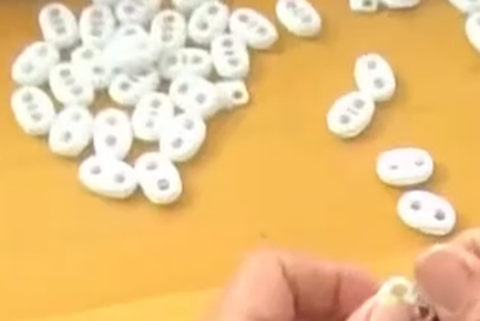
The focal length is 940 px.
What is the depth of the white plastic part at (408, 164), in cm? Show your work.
Opposite edges: (375, 167), (434, 167)
Actual size ≈ 2.4 cm
Apparent size = 434 - 375 = 59 px
Depth = focal length × actual size / apparent size = 940 × 2.4 / 59 = 38.2 cm
